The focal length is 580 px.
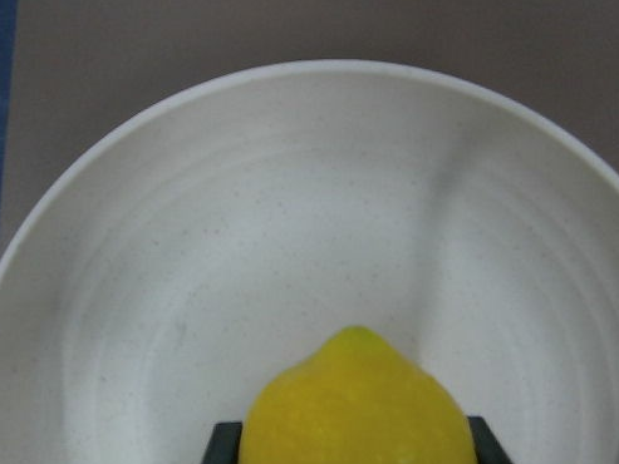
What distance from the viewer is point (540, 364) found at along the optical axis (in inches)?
6.57

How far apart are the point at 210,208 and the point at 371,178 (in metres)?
0.05

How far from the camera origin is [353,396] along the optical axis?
12.5 cm

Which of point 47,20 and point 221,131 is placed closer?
point 221,131

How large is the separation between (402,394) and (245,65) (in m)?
0.10

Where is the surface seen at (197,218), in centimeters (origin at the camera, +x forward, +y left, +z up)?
(16.9, 3.2, 0.4)

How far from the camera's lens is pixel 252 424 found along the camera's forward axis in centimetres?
13.4

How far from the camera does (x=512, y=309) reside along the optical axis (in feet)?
0.55

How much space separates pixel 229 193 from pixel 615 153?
11.1 centimetres

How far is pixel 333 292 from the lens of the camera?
6.72 inches

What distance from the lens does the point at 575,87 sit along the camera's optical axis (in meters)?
0.17

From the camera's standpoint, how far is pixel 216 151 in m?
0.16

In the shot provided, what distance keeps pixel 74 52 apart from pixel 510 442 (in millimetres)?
175

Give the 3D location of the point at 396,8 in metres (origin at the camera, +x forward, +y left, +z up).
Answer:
(0.171, -0.025, 0.065)

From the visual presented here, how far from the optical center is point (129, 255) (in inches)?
6.59

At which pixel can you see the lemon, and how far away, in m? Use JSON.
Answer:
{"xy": [359, 433], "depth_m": 0.120}
